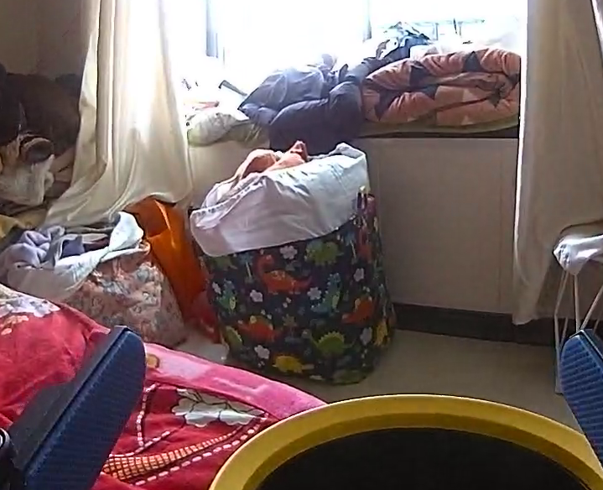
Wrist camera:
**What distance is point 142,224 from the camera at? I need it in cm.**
Depth: 177.3 centimeters.

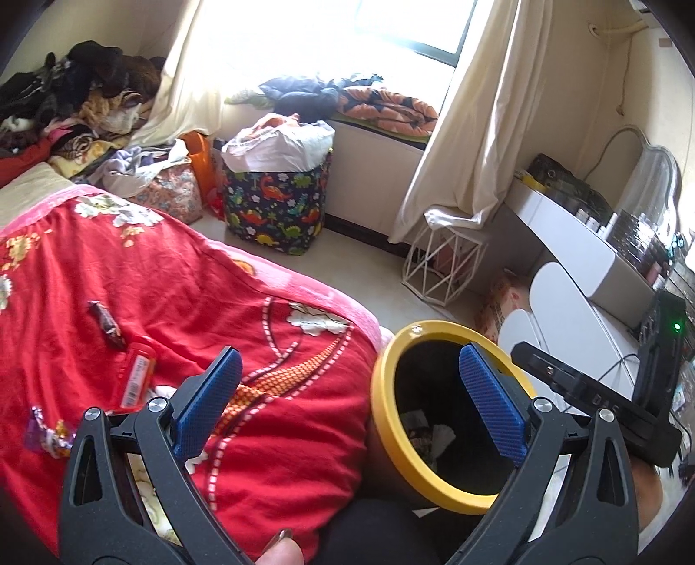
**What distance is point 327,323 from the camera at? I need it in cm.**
Depth: 33.1 centimeters.

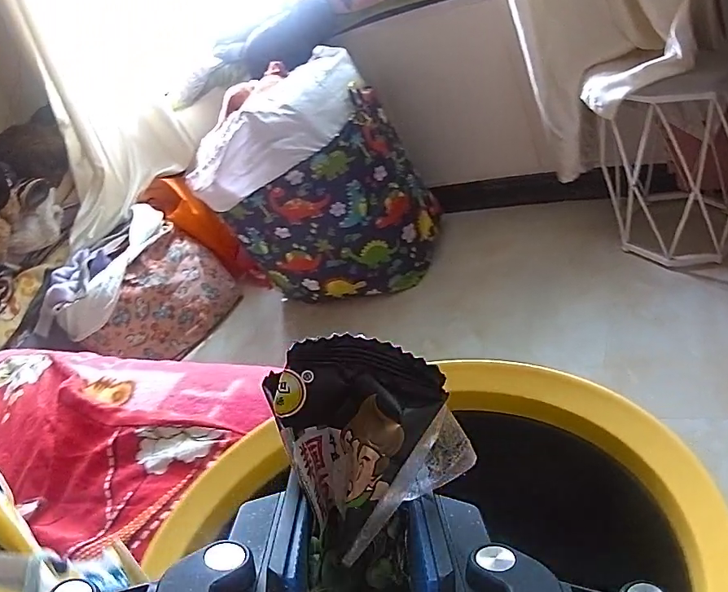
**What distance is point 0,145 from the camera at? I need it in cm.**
Depth: 156.1 centimeters.

